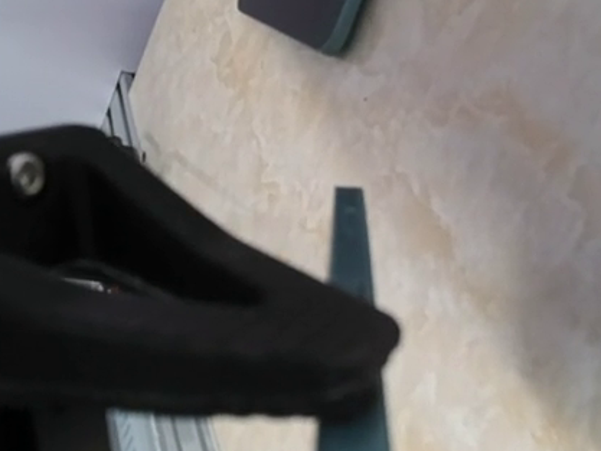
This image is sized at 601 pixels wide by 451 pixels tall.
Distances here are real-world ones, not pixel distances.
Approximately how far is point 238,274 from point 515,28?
187mm

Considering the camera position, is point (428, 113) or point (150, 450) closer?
point (428, 113)

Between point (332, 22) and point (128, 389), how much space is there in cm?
27.7

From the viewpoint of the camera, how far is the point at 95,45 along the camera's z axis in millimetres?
674

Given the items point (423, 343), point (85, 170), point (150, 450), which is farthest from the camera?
point (150, 450)

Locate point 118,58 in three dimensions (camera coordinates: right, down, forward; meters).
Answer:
(-0.175, -0.160, 0.690)

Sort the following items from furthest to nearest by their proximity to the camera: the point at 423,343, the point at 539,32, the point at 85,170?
the point at 423,343 > the point at 539,32 > the point at 85,170

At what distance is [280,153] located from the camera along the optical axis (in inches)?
14.79

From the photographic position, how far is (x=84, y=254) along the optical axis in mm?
116

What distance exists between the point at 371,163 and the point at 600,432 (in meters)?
0.153

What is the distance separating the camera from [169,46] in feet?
1.910

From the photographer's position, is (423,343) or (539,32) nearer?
(539,32)

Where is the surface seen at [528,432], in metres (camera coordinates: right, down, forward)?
(0.067, 0.061, 0.205)

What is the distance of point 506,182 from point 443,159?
0.035 metres

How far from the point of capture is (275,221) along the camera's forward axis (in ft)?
1.201

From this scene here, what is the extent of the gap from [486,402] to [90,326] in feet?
0.568

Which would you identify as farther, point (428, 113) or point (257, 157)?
point (257, 157)

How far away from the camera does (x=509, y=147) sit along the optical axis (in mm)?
233

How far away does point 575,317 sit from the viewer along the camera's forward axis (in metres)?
0.198

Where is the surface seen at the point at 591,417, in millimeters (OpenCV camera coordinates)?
(79, 52, 186)

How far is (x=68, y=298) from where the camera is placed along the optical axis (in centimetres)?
7.6

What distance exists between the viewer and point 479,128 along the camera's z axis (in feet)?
0.813

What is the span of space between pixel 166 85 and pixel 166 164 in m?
0.073
